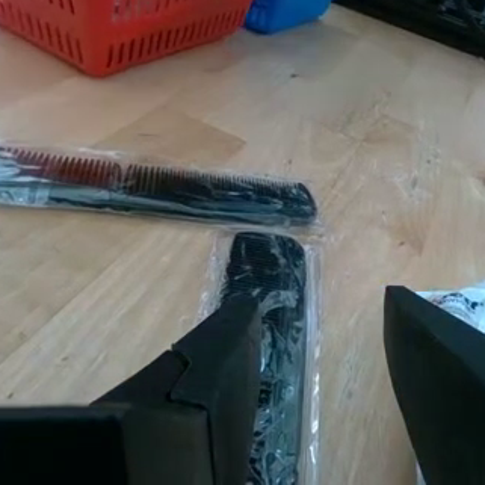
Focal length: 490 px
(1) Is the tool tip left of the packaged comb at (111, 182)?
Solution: no
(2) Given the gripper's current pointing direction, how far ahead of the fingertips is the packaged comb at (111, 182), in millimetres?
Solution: 85
